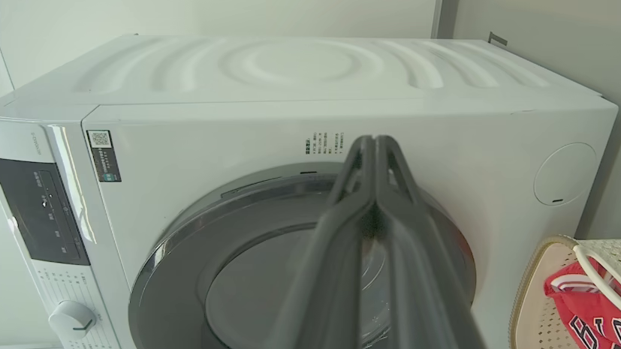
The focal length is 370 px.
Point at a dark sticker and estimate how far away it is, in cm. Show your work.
Position in the image: (100, 137)
Opposite edges: (98, 130), (110, 182)
Apparent size = √((110 - 98)² + (182 - 130)²) = 53 px
True size ≈ 5.7 cm
Depth = focal length × true size / apparent size = 370 × 5.7 / 53 = 39.8 cm
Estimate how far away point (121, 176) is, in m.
0.39
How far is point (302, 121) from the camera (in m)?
0.41
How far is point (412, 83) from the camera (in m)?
0.51
